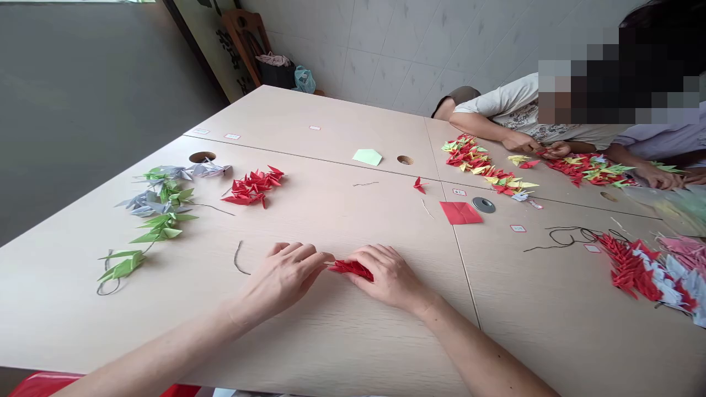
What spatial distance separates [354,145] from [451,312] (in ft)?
1.77

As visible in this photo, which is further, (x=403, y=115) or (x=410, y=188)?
(x=403, y=115)

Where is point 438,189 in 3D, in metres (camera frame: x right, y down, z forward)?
(0.252, -0.036, 0.478)

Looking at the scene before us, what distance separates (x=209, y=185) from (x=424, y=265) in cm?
49.3

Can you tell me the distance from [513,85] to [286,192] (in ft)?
3.16

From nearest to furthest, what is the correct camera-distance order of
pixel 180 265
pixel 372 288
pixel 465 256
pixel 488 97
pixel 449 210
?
pixel 372 288 < pixel 180 265 < pixel 465 256 < pixel 449 210 < pixel 488 97

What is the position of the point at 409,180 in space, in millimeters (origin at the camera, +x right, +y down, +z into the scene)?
(172, -71, 484)

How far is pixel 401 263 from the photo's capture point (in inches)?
10.58

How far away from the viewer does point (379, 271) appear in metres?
0.24

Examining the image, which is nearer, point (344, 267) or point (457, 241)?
point (344, 267)

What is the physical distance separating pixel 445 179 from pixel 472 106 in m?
0.50

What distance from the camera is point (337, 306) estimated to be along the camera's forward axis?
262 mm

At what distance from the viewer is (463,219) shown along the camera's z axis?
1.363ft

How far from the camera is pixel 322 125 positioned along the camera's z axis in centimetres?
58.7

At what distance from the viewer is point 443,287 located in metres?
0.30

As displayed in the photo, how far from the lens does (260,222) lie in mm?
333

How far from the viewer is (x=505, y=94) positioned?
661 mm

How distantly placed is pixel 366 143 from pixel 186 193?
494 mm

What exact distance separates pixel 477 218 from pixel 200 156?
0.71 m

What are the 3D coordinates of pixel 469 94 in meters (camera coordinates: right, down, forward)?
(0.522, -0.592, 0.741)

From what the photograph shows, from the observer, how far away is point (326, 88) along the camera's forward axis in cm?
155.4

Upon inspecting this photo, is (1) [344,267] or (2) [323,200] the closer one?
(1) [344,267]

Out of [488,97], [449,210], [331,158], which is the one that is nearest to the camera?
[449,210]
